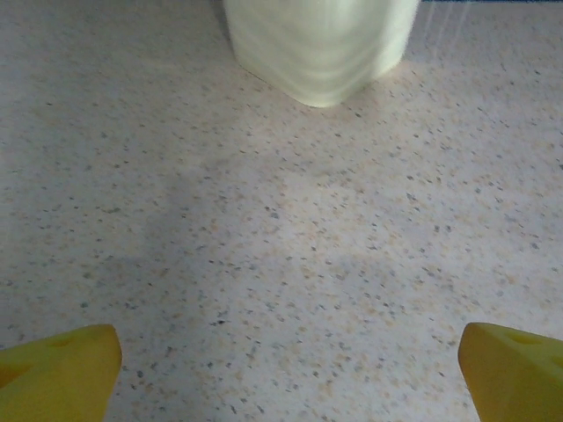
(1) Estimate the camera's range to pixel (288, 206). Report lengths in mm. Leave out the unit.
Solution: 212
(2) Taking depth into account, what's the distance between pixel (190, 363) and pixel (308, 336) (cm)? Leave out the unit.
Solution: 5.7
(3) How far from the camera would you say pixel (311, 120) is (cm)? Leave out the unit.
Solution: 25.5
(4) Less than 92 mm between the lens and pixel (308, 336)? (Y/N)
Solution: N
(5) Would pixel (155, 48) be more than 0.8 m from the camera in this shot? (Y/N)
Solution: N
